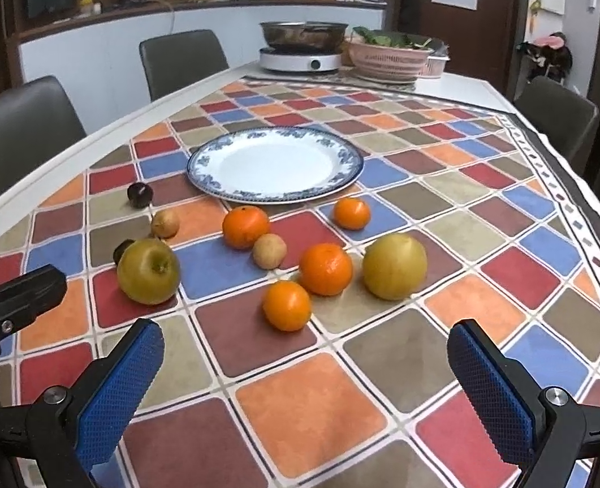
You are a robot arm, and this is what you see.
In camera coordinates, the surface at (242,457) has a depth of 16.5 centimetres.
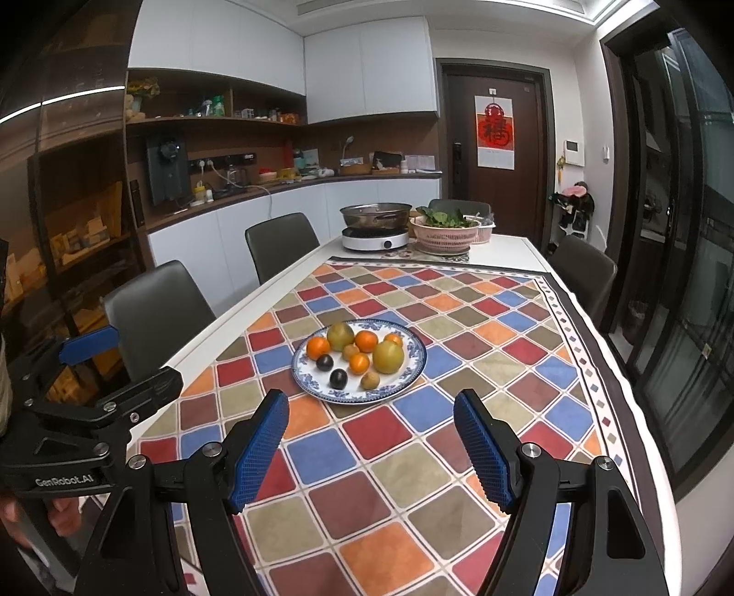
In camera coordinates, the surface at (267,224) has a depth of 104.3 centimetres.
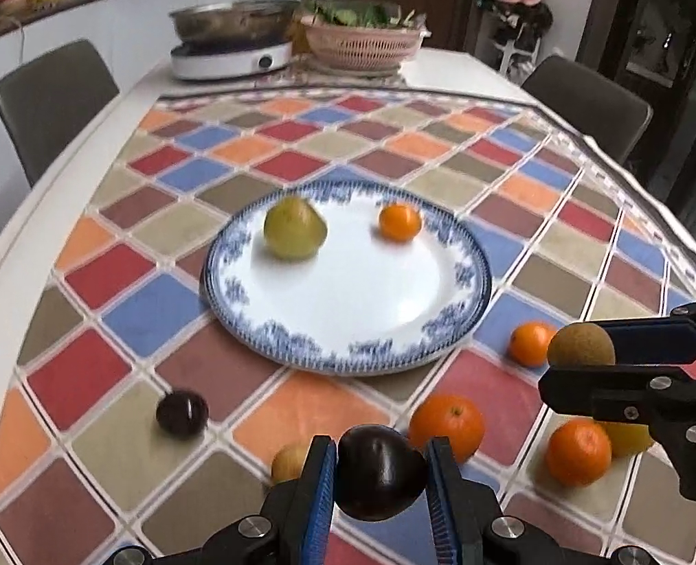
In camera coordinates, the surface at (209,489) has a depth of 19.8 centimetres.
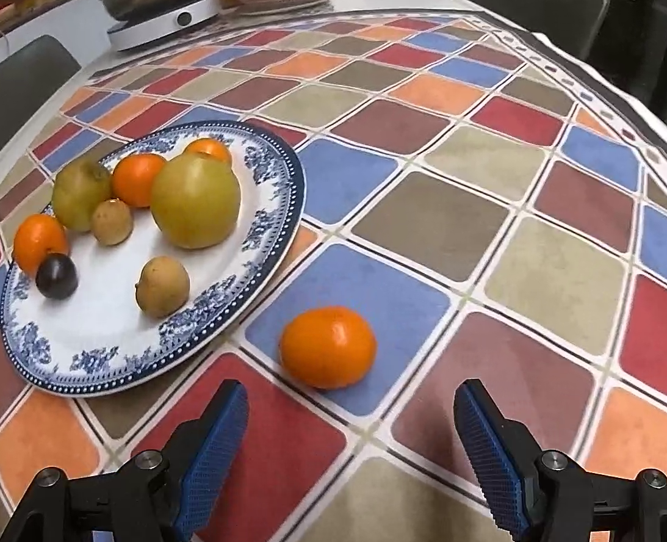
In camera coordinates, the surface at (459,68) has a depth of 33.6 centimetres.
